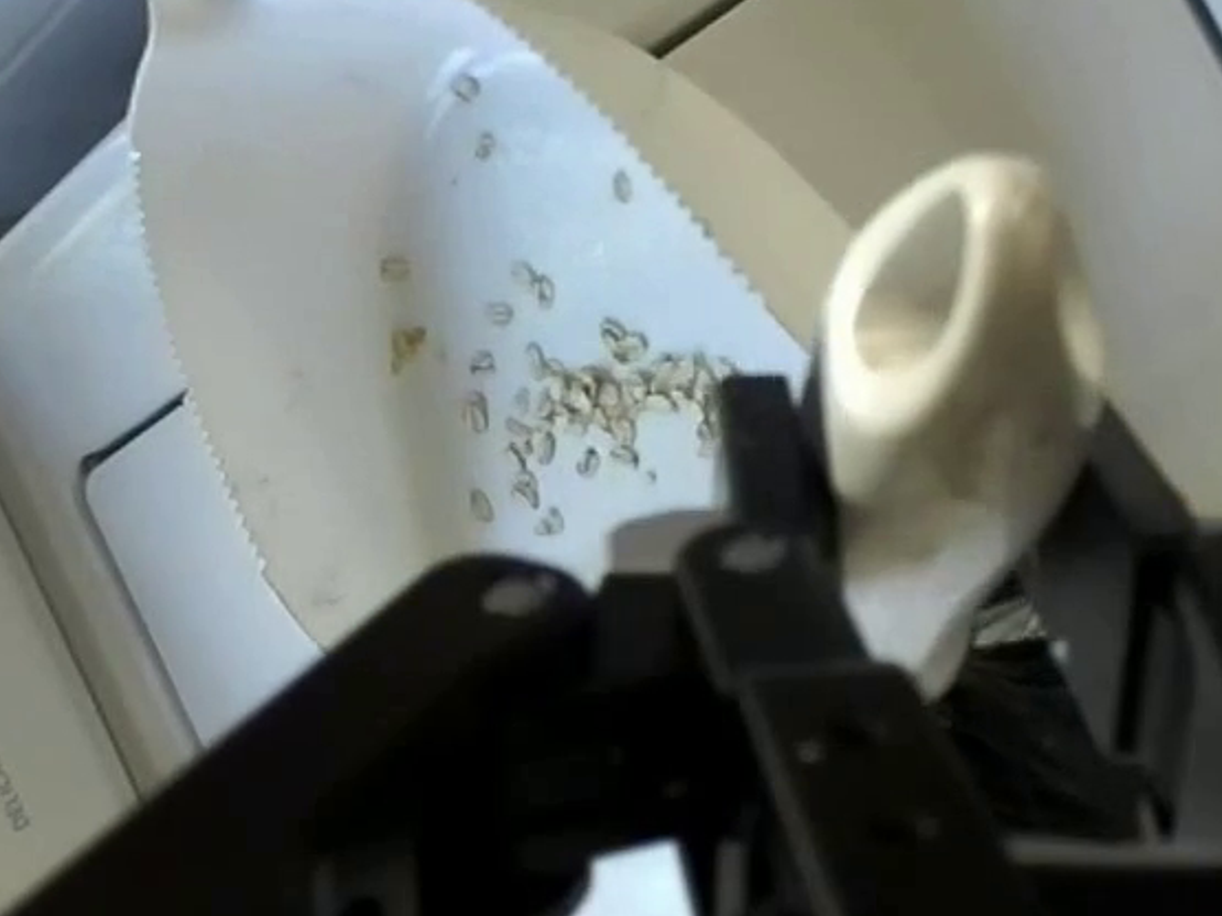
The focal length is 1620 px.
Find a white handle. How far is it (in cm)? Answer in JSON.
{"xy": [965, 364], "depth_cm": 14.6}
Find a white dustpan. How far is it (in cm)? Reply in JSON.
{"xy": [467, 313], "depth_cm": 45.3}
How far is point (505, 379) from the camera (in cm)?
44.8
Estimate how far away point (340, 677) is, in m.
0.110
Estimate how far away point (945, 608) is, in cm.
16.0
